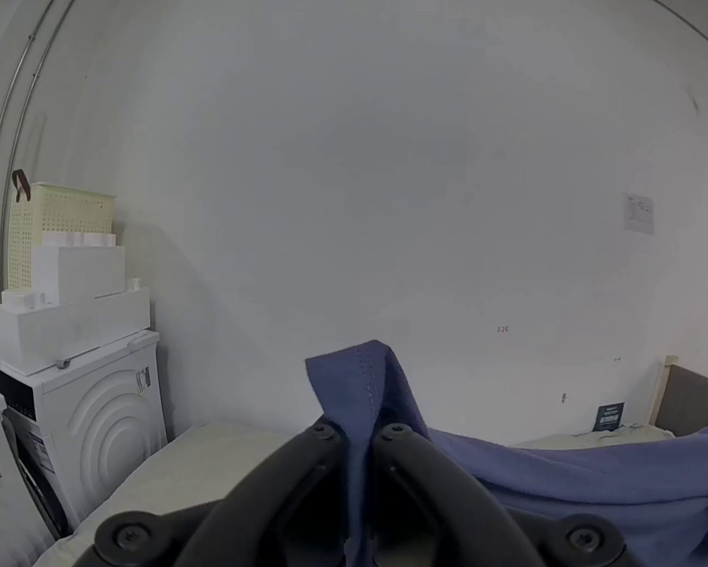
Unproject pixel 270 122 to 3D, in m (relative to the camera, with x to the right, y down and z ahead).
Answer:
(-0.308, -0.585, 1.027)

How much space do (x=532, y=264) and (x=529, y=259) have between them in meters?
0.020

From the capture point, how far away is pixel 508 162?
1.001 meters

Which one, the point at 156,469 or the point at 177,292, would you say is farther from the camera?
the point at 177,292

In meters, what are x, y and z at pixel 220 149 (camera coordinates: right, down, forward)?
(-0.506, -0.500, 1.046)

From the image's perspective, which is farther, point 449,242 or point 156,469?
point 449,242

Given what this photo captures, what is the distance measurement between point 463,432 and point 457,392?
177mm

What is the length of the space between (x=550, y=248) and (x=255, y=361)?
3.836ft

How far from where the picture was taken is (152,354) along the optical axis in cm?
96.6

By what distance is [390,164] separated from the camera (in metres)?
1.022

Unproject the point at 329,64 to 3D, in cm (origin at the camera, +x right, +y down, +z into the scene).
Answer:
(-9.5, -82.1, 99.4)

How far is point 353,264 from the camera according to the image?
105.4 centimetres

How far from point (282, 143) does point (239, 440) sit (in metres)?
1.059

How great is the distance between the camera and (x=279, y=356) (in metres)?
1.090

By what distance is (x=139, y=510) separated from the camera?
530mm

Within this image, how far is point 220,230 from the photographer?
1072 millimetres

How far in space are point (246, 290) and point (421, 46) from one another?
1143 mm

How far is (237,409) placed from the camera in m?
1.115

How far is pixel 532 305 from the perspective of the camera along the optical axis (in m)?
1.032

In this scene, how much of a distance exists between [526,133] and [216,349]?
56.50 inches
